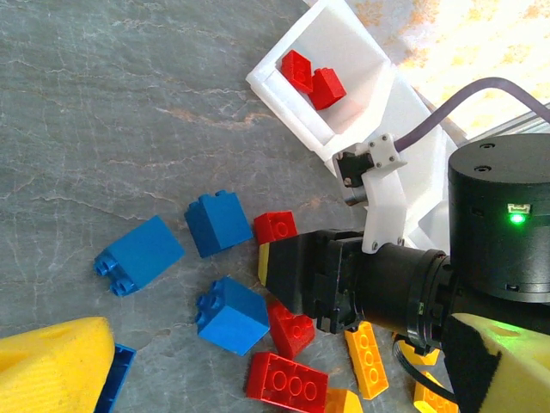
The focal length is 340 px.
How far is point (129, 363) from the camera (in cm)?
17.1
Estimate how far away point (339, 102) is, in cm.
45.1
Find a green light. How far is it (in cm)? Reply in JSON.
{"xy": [516, 218], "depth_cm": 13.3}
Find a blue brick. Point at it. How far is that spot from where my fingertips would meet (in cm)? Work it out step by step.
Where the fingertips would meet: at (275, 332), depth ≈ 9.4 cm
Blue brick: at (136, 258), depth ≈ 20.2 cm
Forward = object depth − fingertip depth = 20.2 − 9.4 = 10.8 cm
Right of the fingertips ≈ -8.2 cm
Down from the fingertips ≈ -0.4 cm
Straight-line distance = √(forward² + right² + down²) = √(10.8² + (-8.2)² + (-0.4)²) = 13.6 cm
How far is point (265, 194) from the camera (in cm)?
33.0
